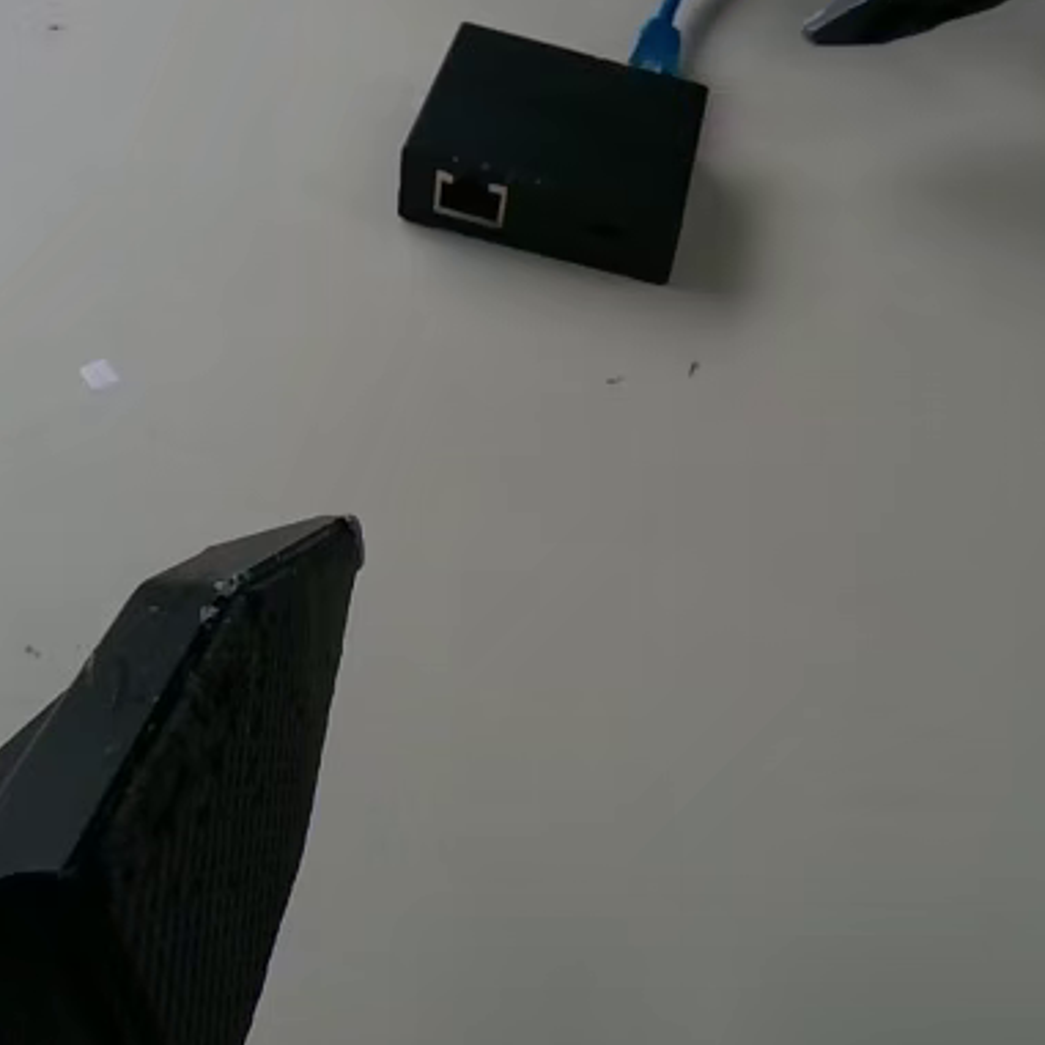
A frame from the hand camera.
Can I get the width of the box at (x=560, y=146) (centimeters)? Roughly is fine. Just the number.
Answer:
6
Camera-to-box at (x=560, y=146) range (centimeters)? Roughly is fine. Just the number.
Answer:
22
